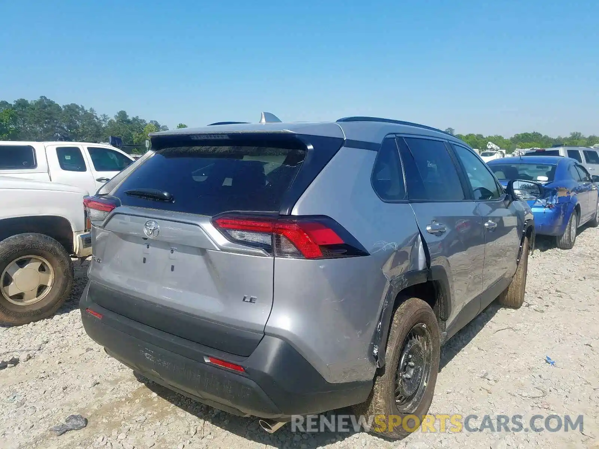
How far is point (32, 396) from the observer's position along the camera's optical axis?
3080 millimetres

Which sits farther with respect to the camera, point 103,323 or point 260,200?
point 103,323

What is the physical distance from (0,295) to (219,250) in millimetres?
3148

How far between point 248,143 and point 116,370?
2230 mm

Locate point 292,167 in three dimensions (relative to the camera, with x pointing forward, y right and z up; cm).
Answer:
(217, -3, 28)

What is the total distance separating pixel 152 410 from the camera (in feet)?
9.53

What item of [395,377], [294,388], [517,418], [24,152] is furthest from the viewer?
[24,152]

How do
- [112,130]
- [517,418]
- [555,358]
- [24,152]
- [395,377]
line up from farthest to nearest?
[112,130], [24,152], [555,358], [517,418], [395,377]

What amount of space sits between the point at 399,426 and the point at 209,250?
1.55 metres

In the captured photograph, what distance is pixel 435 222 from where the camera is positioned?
2803 mm

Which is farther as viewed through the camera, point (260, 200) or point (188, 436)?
point (188, 436)

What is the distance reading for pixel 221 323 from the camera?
205 cm

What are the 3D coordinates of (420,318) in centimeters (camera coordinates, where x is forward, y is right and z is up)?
(264, 72, -56)

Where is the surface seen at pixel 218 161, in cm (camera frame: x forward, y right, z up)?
(240, -44, 34)

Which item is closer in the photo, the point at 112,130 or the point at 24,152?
the point at 24,152

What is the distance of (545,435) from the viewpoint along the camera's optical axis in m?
2.79

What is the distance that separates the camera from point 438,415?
298 centimetres

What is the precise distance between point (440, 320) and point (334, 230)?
142 cm

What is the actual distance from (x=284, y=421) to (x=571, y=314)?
4091mm

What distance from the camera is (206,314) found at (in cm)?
210

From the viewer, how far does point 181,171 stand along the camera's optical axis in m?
2.49

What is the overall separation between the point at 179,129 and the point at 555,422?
3.06 meters

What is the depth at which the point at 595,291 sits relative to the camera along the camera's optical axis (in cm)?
568
